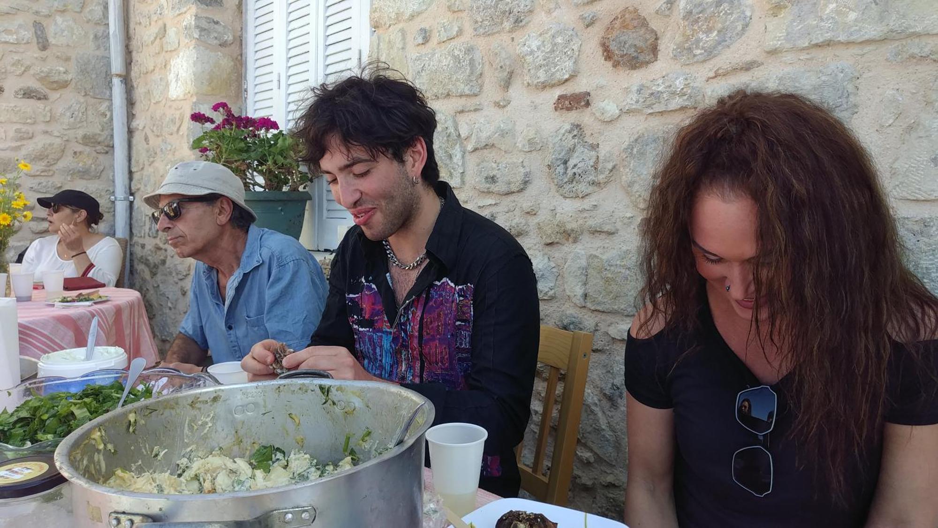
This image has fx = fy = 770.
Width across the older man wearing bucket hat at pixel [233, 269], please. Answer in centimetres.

about 52.1 centimetres

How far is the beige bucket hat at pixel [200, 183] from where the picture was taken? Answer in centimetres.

about 233.6 centimetres

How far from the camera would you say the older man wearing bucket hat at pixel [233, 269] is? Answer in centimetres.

about 239.6 centimetres

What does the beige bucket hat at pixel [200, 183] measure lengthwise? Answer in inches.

about 12.1 inches

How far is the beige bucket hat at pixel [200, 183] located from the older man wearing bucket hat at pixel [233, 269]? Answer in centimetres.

about 27.9 centimetres

